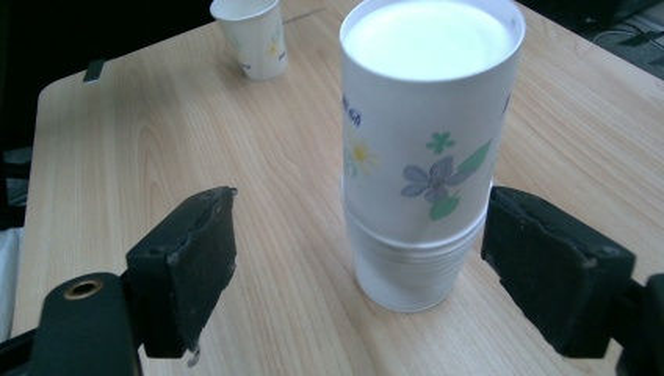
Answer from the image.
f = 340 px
[request] Pixel x=245, y=146 is how far from the camera? Use a full sentence.
[reply] By my estimate, pixel x=245, y=146 is 13 in from the camera.
[request] From the camera's viewpoint, is pixel x=86, y=196 closer in than pixel x=334, y=69?
[reply] Yes
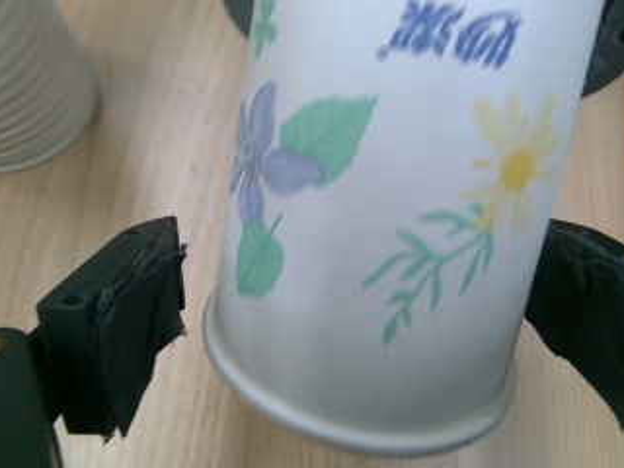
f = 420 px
[request] Pixel x=20, y=291 is how far from the camera? Use a full sentence.
[reply] By my estimate, pixel x=20, y=291 is 6 in from the camera.
[request] From the camera's viewpoint, is pixel x=615, y=180 closer in than pixel x=334, y=172?
[reply] No
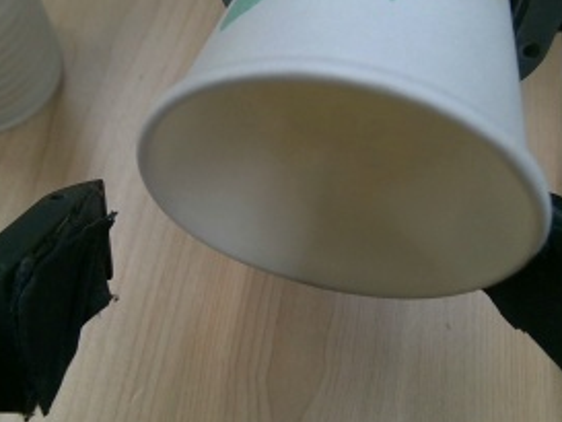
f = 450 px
[request] Pixel x=132, y=324 is how far from the camera? Use a full sentence.
[reply] By my estimate, pixel x=132, y=324 is 7 in from the camera.
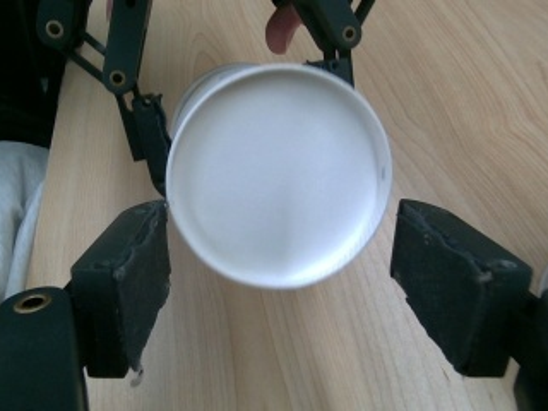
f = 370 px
[request] Pixel x=268, y=256 is how far from the camera? Use a full sentence.
[reply] By my estimate, pixel x=268, y=256 is 5 in from the camera.
